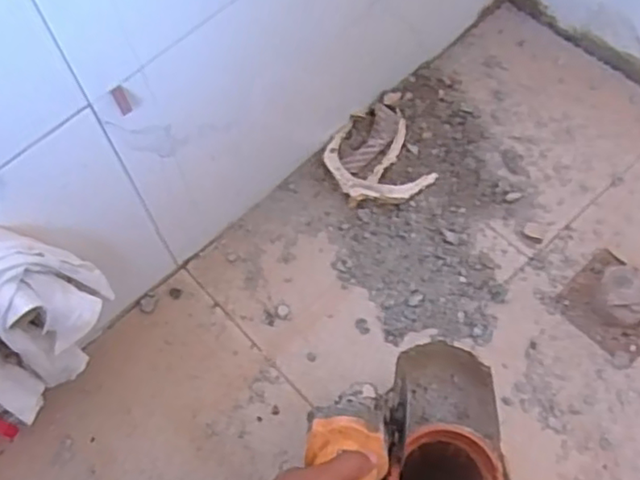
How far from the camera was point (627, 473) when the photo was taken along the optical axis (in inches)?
24.90

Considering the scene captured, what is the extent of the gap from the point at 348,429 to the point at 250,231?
306mm

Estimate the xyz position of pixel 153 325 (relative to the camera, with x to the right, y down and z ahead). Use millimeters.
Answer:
(-192, 99, 733)

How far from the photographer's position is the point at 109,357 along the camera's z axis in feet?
2.348

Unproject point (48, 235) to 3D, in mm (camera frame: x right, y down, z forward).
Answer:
(-248, -4, 582)

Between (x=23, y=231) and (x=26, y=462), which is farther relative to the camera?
(x=26, y=462)

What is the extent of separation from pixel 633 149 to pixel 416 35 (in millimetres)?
314

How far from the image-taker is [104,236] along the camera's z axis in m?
0.640

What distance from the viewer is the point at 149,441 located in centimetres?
66.3

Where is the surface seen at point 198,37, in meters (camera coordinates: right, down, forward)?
(-0.104, -0.173, 0.556)

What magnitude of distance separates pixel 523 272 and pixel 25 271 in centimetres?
53.4

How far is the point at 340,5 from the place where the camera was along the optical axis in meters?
0.684

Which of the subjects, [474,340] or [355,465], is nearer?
[355,465]

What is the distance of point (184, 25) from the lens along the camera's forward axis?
53.5 cm

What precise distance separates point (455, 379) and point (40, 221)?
0.472m

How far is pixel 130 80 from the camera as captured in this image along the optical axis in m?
0.528

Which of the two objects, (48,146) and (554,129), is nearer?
(48,146)

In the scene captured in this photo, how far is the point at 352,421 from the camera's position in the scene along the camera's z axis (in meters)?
0.575

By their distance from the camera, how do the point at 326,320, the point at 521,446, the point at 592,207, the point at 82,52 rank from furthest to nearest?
the point at 592,207 > the point at 326,320 > the point at 521,446 > the point at 82,52

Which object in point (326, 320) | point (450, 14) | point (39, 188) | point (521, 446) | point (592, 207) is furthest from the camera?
point (450, 14)

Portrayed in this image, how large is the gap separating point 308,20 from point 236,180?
7.74 inches

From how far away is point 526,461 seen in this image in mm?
642

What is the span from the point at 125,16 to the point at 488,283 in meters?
0.473
